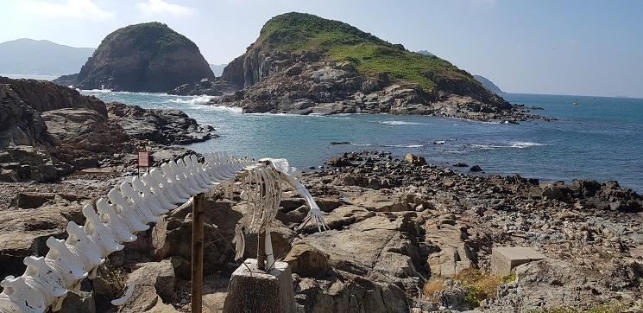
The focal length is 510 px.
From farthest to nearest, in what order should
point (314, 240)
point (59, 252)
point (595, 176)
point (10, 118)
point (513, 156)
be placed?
point (513, 156), point (595, 176), point (10, 118), point (314, 240), point (59, 252)

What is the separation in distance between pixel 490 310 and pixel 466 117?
67394mm

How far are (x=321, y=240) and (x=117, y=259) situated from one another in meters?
4.95

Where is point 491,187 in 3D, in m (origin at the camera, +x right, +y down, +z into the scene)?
(9.30, 1.68, 27.73)

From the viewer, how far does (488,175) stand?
32.5 m

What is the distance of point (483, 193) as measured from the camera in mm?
26562

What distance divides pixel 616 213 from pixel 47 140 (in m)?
29.7

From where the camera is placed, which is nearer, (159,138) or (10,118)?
(10,118)

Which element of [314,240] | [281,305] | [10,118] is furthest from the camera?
[10,118]

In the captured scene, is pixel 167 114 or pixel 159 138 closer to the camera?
pixel 159 138

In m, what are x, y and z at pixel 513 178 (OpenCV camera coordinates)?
(11.25, 1.29, 29.64)

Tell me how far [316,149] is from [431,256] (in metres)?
30.8

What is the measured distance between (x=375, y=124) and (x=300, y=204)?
4990 centimetres

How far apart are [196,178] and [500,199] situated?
22143 millimetres

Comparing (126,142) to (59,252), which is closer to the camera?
(59,252)

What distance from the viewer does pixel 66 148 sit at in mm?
28781

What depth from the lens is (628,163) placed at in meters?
39.6

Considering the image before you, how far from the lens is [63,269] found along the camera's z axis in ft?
11.1

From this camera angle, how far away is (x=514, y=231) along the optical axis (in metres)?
18.3

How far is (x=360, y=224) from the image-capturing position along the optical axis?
13.5m

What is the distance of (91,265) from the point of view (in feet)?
11.8

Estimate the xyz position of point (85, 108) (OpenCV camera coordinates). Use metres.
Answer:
(-18.79, -3.82, 40.44)

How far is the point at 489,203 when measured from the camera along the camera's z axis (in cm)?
2445
